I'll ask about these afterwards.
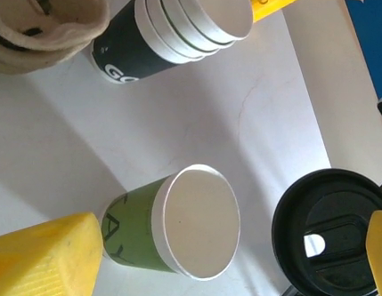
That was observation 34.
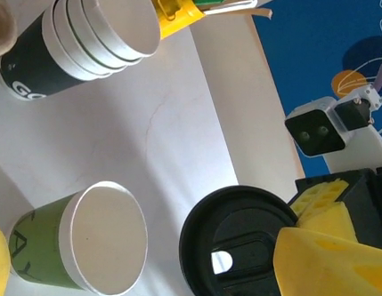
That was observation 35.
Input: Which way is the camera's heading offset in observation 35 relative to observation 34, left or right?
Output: right
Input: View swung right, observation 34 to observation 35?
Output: yes
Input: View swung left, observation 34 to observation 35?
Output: no
